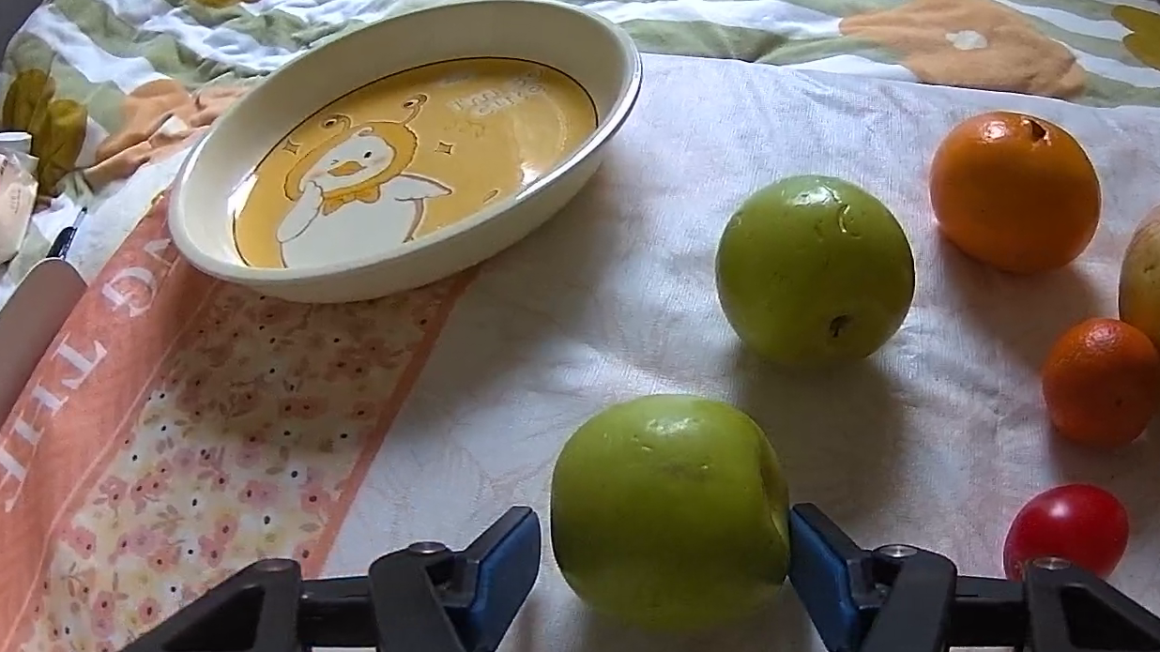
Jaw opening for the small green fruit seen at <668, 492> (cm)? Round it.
4 centimeters
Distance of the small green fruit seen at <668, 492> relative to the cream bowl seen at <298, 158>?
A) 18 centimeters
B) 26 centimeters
B
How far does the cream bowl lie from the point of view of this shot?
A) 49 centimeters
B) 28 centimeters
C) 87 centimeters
B
